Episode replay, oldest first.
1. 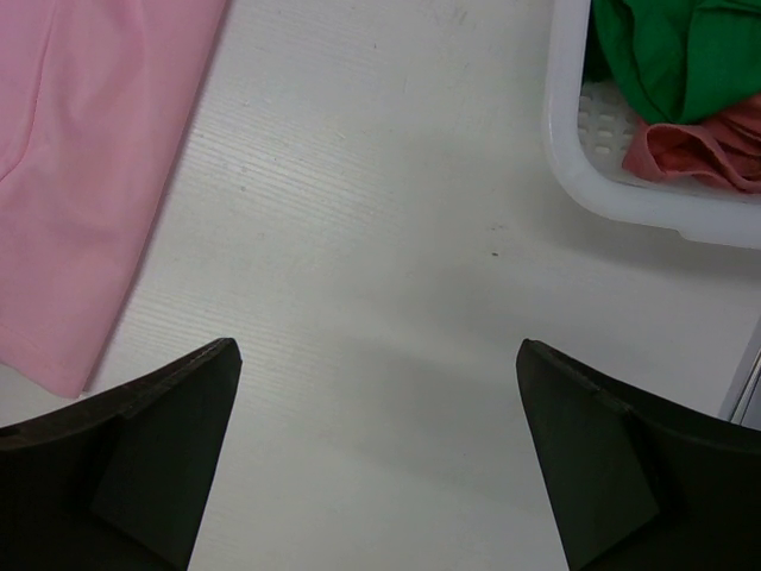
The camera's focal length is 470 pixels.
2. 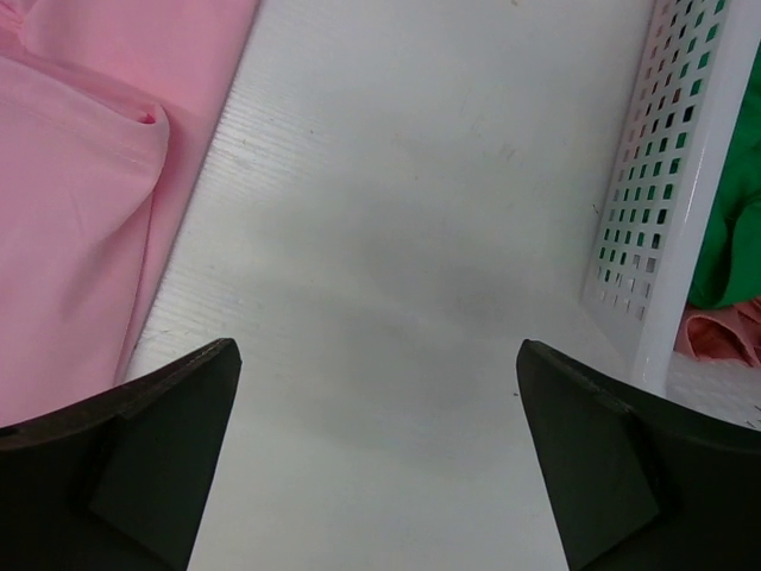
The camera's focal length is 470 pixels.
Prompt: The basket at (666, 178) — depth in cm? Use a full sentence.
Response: The distance between the camera and the basket at (666, 178) comes out to 19 centimeters.

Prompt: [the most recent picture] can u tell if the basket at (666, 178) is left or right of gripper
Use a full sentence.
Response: In the photo, the basket at (666, 178) is found to the right of the gripper.

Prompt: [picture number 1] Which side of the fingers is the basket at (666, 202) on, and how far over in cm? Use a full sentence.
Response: Compared with the fingertips, the basket at (666, 202) sits off to the side by 11 centimeters to the right.

